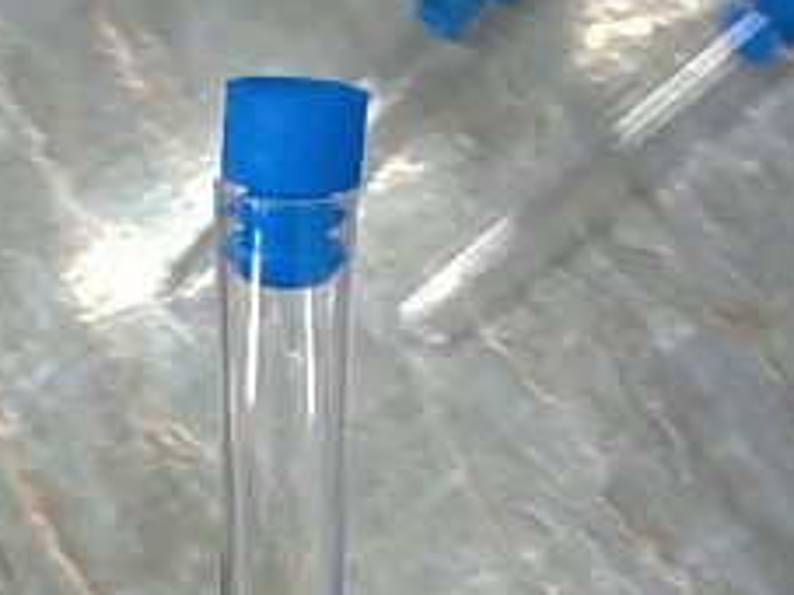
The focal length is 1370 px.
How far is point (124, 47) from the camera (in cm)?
25.1
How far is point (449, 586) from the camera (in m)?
0.244
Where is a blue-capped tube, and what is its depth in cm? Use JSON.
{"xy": [292, 155], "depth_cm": 11.6}
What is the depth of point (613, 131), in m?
0.224
